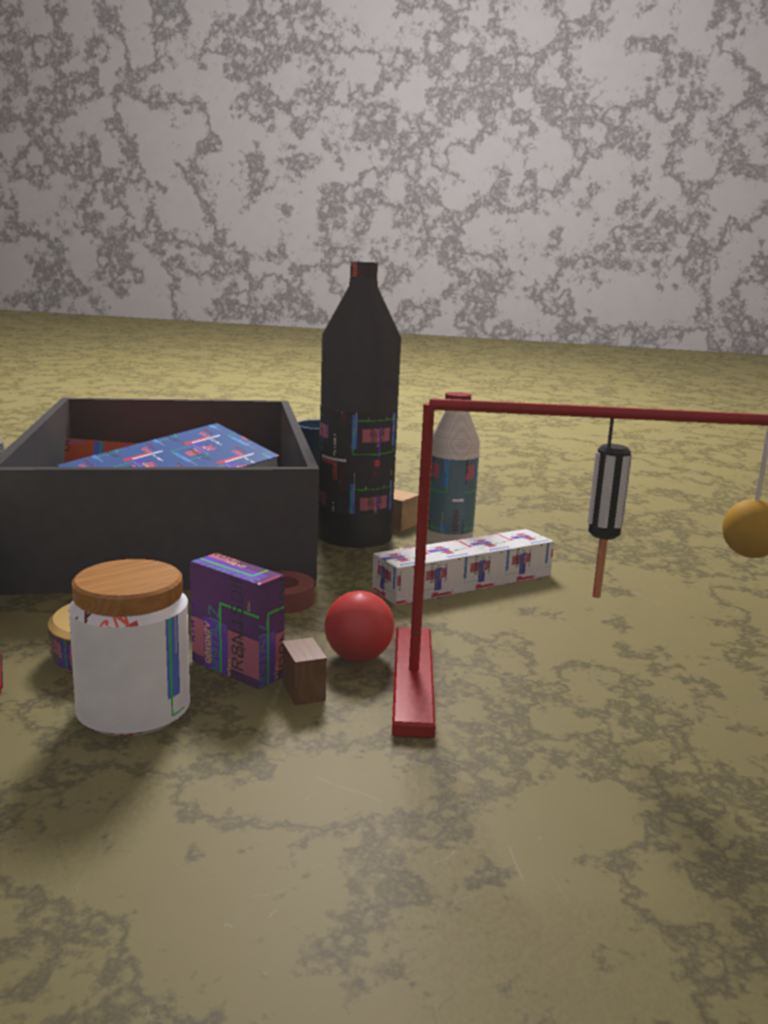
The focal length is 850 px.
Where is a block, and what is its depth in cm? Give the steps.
Pixel: (304, 671)
Opposite edges: (304, 639), (304, 703)
Size in pixels = 703 - 639 = 64 px
Physical size: about 4.7 cm
Distance from the camera = focal length * physical size / size in pixels = 850 * 4.7 / 64 = 62.4 cm
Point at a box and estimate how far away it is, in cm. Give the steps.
Pixel: (237, 619)
Opposite edges: (237, 560), (237, 679)
Size in pixels = 679 - 560 = 119 px
Physical size: about 9.1 cm
Distance from the camera = focal length * physical size / size in pixels = 850 * 9.1 / 119 = 65.0 cm
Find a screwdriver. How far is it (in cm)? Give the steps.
Pixel: (608, 501)
Opposite edges: (595, 597), (615, 444)
Size in pixels = sqrt((615 - 595)^2 + (597 - 444)^2) = 154 px
Physical size: about 11.8 cm
Distance from the camera = focal length * physical size / size in pixels = 850 * 11.8 / 154 = 65.1 cm
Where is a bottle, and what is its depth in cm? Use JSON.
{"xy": [453, 476], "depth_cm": 95.8}
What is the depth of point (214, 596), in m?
0.648
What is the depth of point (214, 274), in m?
3.929
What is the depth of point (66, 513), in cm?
78.2
